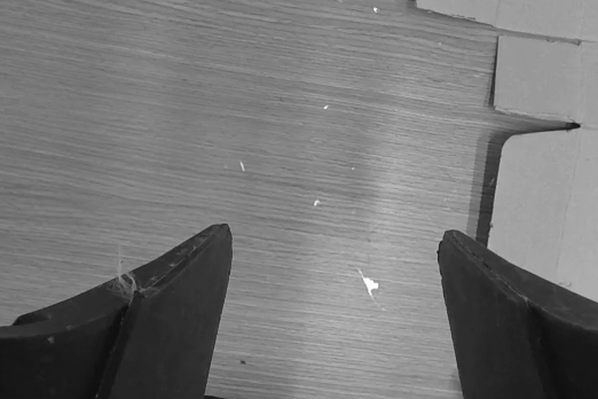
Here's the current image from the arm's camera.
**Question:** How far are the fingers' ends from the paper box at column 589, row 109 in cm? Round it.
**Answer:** 25 centimetres.

